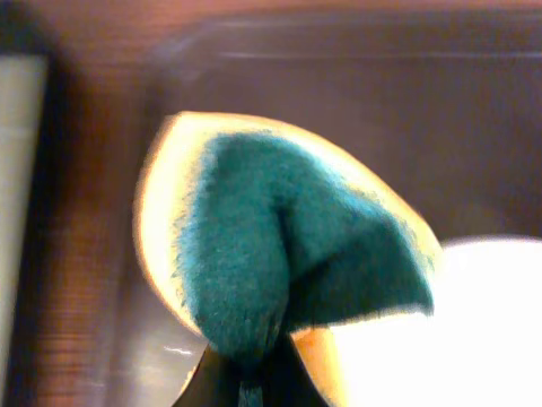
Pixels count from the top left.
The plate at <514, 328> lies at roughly 6.3 in from the camera.
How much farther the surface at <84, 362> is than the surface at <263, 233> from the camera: 4.1 in.
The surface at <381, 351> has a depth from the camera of 6.3 in.
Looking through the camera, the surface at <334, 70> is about 7.6 in away.
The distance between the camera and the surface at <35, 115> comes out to 8.2 in.
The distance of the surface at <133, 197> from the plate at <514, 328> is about 7.5 in.
